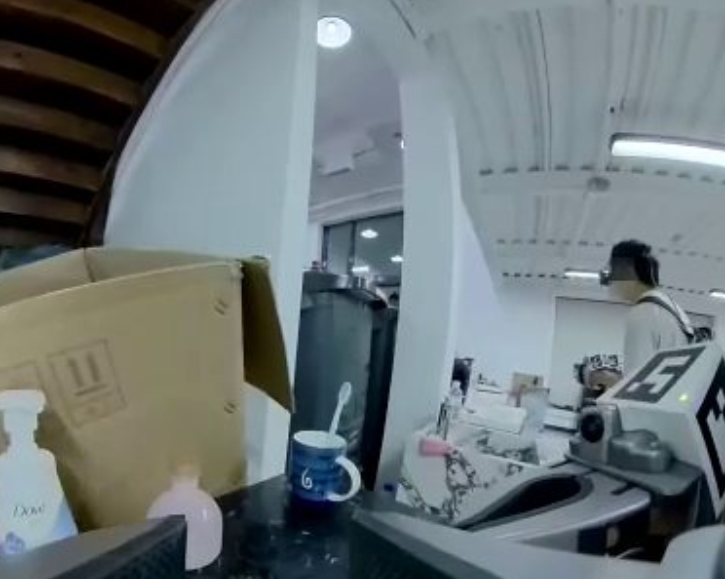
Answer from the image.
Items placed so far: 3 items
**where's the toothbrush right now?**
The toothbrush is standing in the mug.

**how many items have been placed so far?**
3 items have been placed so far.

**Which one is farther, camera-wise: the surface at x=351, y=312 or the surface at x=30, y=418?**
the surface at x=351, y=312

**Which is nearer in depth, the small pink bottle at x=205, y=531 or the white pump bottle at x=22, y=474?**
the white pump bottle

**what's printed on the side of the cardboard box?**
There are upward-pointing arrows printed in a square on the box.

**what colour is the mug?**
The mug is blue with a white handle.

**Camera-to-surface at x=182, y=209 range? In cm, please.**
approximately 106.3 cm

